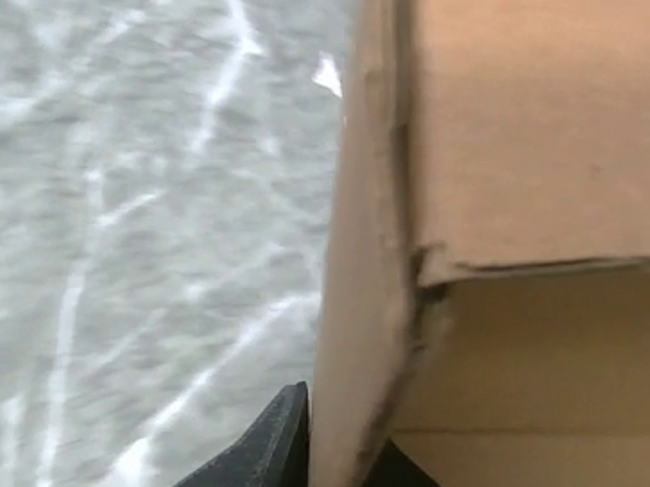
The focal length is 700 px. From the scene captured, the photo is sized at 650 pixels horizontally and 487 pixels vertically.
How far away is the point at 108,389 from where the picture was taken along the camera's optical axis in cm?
23.5

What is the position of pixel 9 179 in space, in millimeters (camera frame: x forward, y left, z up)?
(274, 119, 24)

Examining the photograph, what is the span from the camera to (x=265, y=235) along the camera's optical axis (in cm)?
27.5

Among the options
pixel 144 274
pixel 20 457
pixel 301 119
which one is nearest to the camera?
pixel 20 457

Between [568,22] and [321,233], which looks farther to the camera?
[321,233]

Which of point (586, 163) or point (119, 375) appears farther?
point (119, 375)

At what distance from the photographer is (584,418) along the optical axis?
0.660ft

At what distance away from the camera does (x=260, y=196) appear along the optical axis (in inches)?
11.22

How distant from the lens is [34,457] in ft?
0.722

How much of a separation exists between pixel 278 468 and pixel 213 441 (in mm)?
139

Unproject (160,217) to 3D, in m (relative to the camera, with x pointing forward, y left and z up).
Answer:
(0.274, 0.063, 0.009)

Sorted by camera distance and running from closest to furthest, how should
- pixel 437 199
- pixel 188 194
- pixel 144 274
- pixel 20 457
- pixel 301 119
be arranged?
pixel 437 199 < pixel 20 457 < pixel 144 274 < pixel 188 194 < pixel 301 119

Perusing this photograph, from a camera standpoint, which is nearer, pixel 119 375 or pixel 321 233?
pixel 119 375

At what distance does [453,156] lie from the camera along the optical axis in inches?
2.42

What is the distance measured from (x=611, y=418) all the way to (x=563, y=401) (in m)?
0.019

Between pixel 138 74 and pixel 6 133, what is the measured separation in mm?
60

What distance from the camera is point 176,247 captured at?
267 mm

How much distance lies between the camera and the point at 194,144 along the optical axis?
11.59 inches

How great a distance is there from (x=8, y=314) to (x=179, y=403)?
0.068 meters

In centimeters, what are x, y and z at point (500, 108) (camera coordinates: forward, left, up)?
(6.4, -1.6, 1.2)

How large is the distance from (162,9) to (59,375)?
0.179m

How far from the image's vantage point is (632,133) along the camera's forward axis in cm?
6.2

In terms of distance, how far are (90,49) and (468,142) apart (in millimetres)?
286
